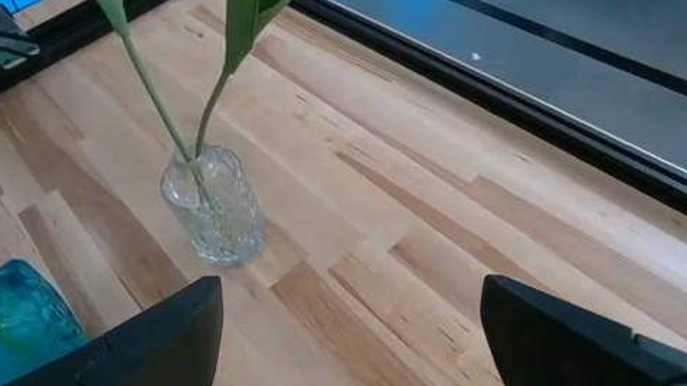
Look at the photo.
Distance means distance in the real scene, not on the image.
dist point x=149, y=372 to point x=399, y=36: 529mm.
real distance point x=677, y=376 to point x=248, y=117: 476mm.
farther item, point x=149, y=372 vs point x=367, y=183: Point x=367, y=183.
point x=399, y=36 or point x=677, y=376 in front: Point x=677, y=376.
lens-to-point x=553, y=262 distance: 368mm.
